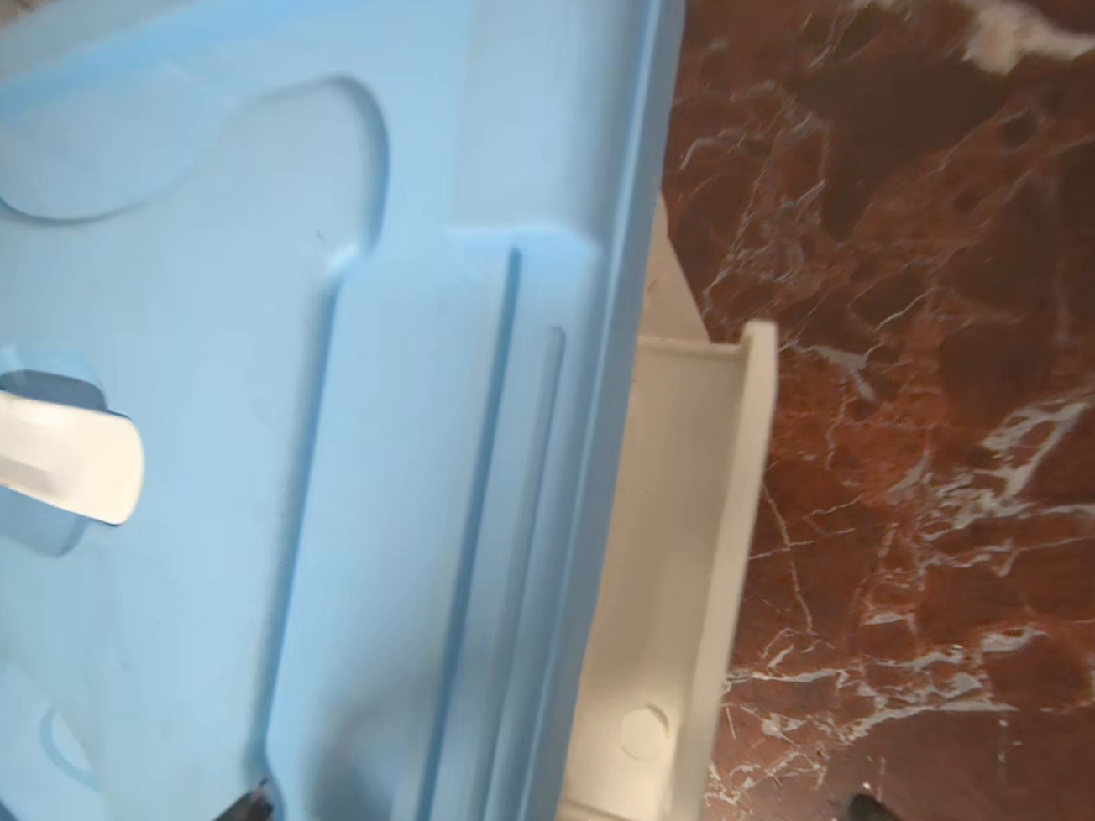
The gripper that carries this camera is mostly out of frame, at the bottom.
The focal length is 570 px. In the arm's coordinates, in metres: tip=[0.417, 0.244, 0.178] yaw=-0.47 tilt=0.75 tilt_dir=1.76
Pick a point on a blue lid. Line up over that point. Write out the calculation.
Blue lid: at (264, 220)
Where the gripper would land: (736, 662)
Error right in the image ≈ -0.054 m
Error up in the image ≈ 0.105 m
Image right, in the arm's axes = (cos(yaw), sin(yaw)) = (cos(-0.47), sin(-0.47)) = (0.892, -0.453)
Image up, in the arm's axes = (-sin(yaw), cos(yaw)) = (0.453, 0.892)
Move = error right · image right + error up · image up = -0.054 · (0.892, -0.453) + 0.105 · (0.453, 0.892) = (-0.001, 0.118) m
Goal = tip + move = (0.417, 0.244) + (-0.001, 0.118) = (0.416, 0.362) m
Length of the move = √((-0.001)² + 0.118²) = 0.118 m
Lined up before the move (within 0.02 m)? 0.118 ≥ 0.02, so no
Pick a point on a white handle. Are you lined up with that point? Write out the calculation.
White handle: at (62, 454)
Where the gripper would land: (736, 662)
Error right in the image ≈ -0.127 m
Error up in the image ≈ 0.065 m
Image right, in the arm's axes = (cos(yaw), sin(yaw)) = (cos(-0.47), sin(-0.47)) = (0.892, -0.453)
Image up, in the arm's axes = (-sin(yaw), cos(yaw)) = (0.453, 0.892)
Move = error right · image right + error up · image up = -0.127 · (0.892, -0.453) + 0.065 · (0.453, 0.892) = (-0.084, 0.116) m
Goal = tip + move = (0.417, 0.244) + (-0.084, 0.116) = (0.333, 0.360) m
Length of the move = √((-0.084)² + 0.116²) = 0.143 m
Lined up (within 0.02 m)? 0.143 ≥ 0.02, so no
